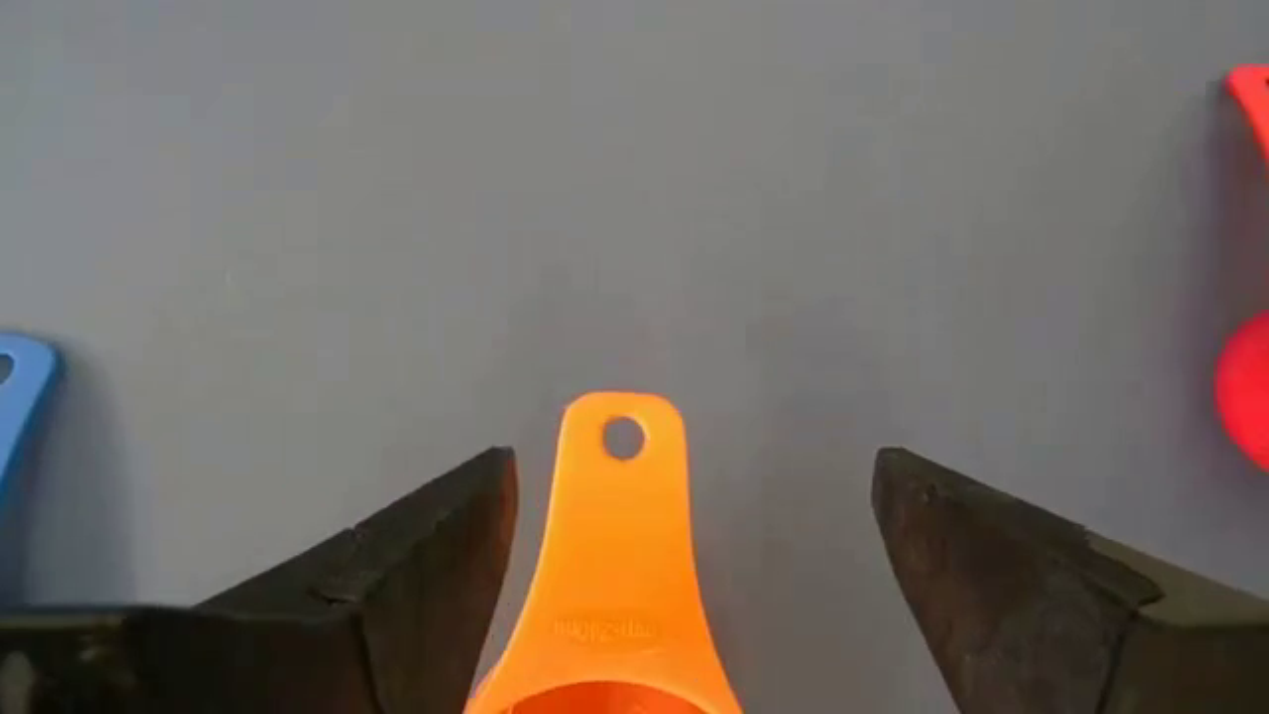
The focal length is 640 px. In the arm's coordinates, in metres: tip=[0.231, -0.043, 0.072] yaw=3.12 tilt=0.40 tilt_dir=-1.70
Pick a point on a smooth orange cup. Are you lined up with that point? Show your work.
Smooth orange cup: pixel (609, 653)
Where the gripper would land: (678, 456)
Error right in the image ≈ -0.015 m
Error up in the image ≈ -0.038 m
Image right, in the arm's axes = (cos(yaw), sin(yaw)) = (cos(3.12), sin(3.12)) = (-1.000, 0.022)
Image up, in the arm's axes = (-sin(yaw), cos(yaw)) = (-0.022, -1.000)
Move = error right * image right + error up * image up = -0.015 * (-1.000, 0.022) + (-0.038) * (-0.022, -1.000) = (0.016, 0.038) m
Target = tip + move = (0.231, -0.043) + (0.016, 0.038) = (0.247, -0.005) m
Distance to move = sqrt(0.016^2 + 0.038^2) = 0.041 m
Lined up (within 0.02 m)? 0.041 >= 0.02, so no
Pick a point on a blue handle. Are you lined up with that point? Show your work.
Blue handle: pixel (32, 357)
Where the gripper would land: (678, 456)
Error right in the image ≈ -0.173 m
Error up in the image ≈ 0.024 m
Image right, in the arm's axes = (cos(yaw), sin(yaw)) = (cos(3.12), sin(3.12)) = (-1.000, 0.022)
Image up, in the arm's axes = (-sin(yaw), cos(yaw)) = (-0.022, -1.000)
Move = error right * image right + error up * image up = -0.173 * (-1.000, 0.022) + 0.024 * (-0.022, -1.000) = (0.172, -0.028) m
Target = tip + move = (0.231, -0.043) + (0.172, -0.028) = (0.403, -0.071) m
Distance to move = sqrt(0.172^2 + (-0.028)^2) = 0.174 m
Lined up (within 0.02 m)? 0.174 >= 0.02, so no
